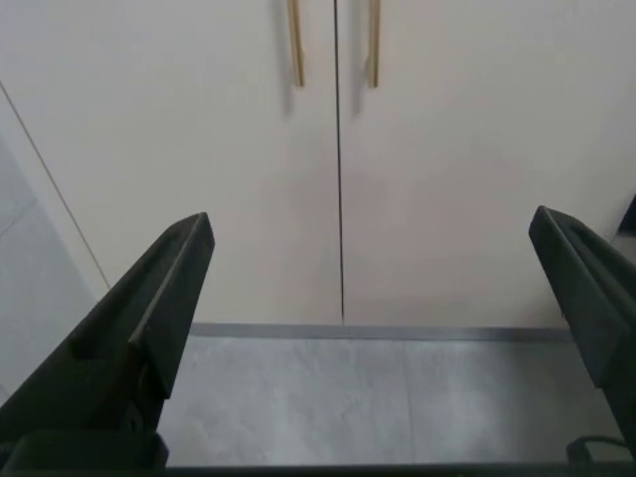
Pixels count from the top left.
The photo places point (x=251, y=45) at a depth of forty-nine centimetres.
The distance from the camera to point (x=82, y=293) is seventy-five centimetres.
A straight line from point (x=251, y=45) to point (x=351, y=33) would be eleven centimetres long.
